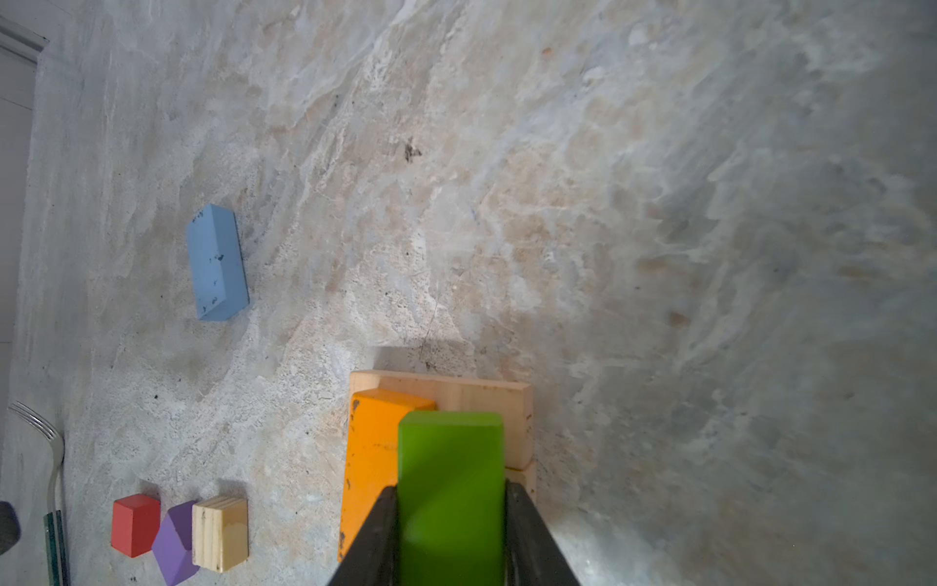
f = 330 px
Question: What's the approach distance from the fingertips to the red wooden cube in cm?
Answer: 7.8 centimetres

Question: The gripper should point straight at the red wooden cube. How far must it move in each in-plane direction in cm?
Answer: left by 20.9 centimetres, down by 12.5 centimetres

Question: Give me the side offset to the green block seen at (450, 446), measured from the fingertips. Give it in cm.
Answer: right by 0.1 centimetres

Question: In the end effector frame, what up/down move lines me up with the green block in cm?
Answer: up by 1.8 centimetres

